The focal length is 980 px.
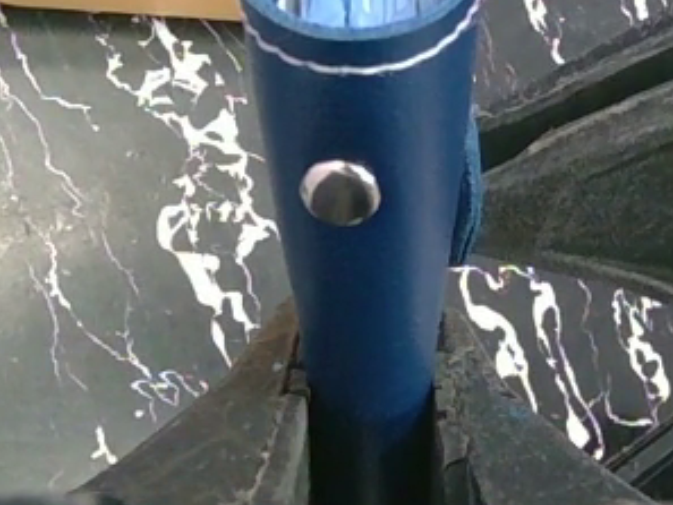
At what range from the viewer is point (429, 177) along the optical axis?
0.084 meters

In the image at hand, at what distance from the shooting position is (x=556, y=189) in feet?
0.442

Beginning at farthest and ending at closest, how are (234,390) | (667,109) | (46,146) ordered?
1. (46,146)
2. (667,109)
3. (234,390)

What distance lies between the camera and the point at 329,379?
101 millimetres

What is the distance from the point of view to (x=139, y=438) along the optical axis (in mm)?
410

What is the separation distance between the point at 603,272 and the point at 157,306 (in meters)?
0.305

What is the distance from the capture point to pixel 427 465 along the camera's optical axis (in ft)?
0.369

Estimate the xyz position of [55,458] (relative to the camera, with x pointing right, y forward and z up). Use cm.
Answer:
(-10.8, 39.1, -8.0)

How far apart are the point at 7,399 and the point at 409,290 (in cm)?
32.6

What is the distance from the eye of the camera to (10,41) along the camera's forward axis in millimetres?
413

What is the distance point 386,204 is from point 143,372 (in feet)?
1.143

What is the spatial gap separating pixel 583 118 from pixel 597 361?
1.486 ft

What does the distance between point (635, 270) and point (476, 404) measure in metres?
0.055

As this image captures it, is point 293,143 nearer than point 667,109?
Yes

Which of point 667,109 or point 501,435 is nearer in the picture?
point 501,435

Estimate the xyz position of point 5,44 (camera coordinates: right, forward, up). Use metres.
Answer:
(-0.137, 0.411, 0.087)

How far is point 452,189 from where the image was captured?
8.9 cm

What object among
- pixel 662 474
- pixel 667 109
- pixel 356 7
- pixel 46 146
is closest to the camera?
pixel 356 7

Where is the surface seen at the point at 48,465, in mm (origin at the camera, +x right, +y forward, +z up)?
(-111, 389, -82)

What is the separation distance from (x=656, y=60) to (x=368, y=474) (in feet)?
0.253

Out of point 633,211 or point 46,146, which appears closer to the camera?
point 633,211

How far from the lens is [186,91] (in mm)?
454

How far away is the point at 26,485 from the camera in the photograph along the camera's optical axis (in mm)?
383
